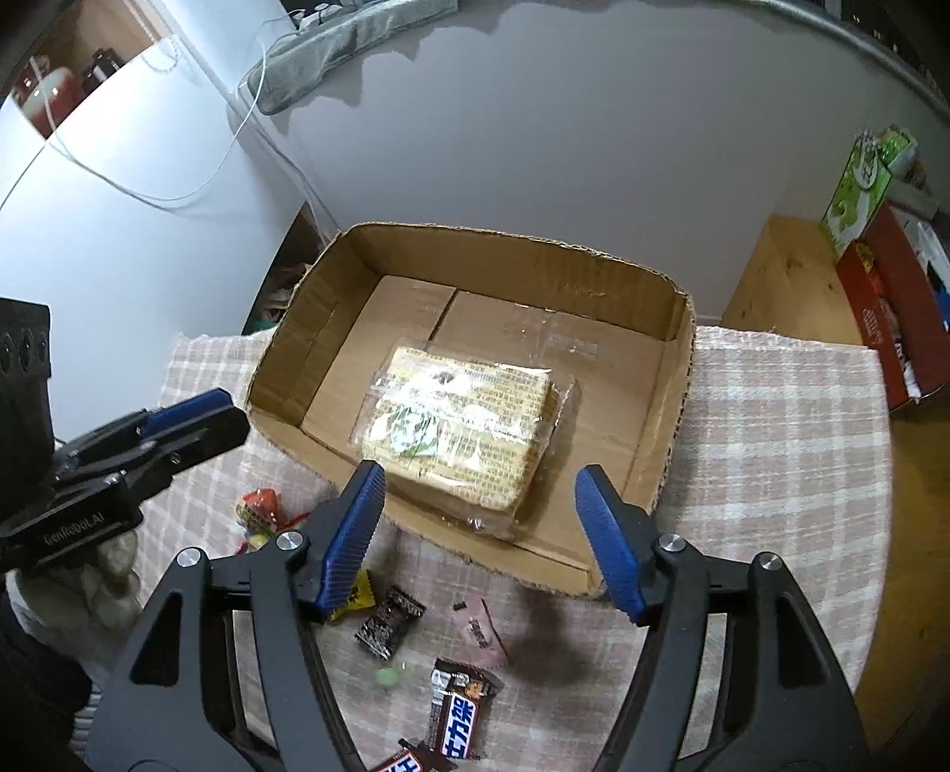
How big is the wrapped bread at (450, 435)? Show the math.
True size ≈ 8.5 cm
Endpoints: (424, 498), (482, 360)
Size in the image = √((482 - 424)² + (498 - 360)²) = 150 px
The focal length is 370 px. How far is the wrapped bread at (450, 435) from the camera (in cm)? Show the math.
Distance from the camera = focal length × true size / size in the image = 370 × 8.5 / 150 = 21.0 cm
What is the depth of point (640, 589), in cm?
6.1
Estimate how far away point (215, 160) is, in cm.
42.6
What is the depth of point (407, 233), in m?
0.245
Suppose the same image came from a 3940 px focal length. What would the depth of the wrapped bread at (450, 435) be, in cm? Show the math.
Distance from the camera = focal length × true size / size in the image = 3940 × 8.5 / 150 = 223.3 cm
